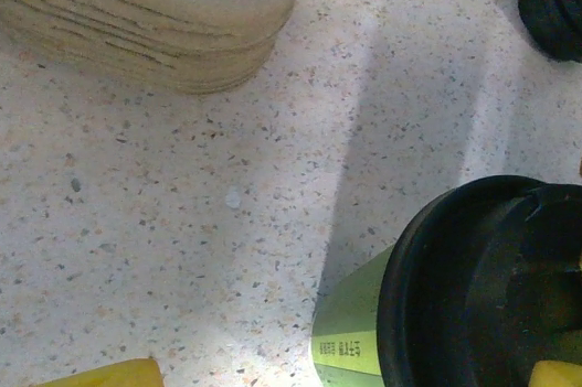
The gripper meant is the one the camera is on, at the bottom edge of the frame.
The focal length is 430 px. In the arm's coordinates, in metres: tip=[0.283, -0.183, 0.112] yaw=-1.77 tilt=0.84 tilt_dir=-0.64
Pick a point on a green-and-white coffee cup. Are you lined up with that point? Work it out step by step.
Green-and-white coffee cup: pixel (352, 350)
Where the gripper would land if lowered straight down: (239, 365)
Gap right in the image ≈ 0.021 m
Gap up in the image ≈ 0.007 m
Image right, in the arm's axes = (cos(yaw), sin(yaw)) = (cos(-1.77), sin(-1.77)) = (-0.198, -0.980)
Image up, in the arm's axes = (-sin(yaw), cos(yaw)) = (0.980, -0.198)
Move = gap right * image right + gap up * image up = 0.021 * (-0.198, -0.980) + 0.007 * (0.980, -0.198) = (0.003, -0.022) m
Target = tip + move = (0.283, -0.183) + (0.003, -0.022) = (0.286, -0.205) m
Length of the move = sqrt(0.003^2 + (-0.022)^2) = 0.022 m
Lined up (within 0.02 m)? 0.022 >= 0.02, so no
